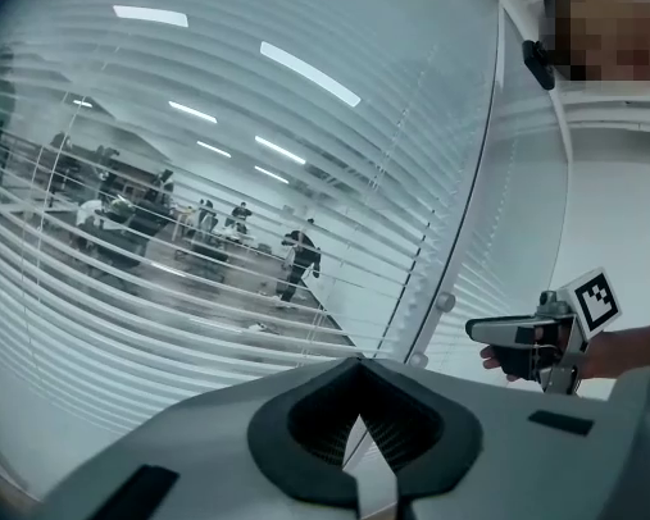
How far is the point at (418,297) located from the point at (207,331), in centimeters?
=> 29.9
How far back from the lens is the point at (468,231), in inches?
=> 10.8
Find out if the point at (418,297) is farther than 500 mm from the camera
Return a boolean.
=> false
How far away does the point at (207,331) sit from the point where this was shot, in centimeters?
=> 18.9
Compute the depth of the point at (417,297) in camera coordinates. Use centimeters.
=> 29.2
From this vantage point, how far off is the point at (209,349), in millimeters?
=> 190
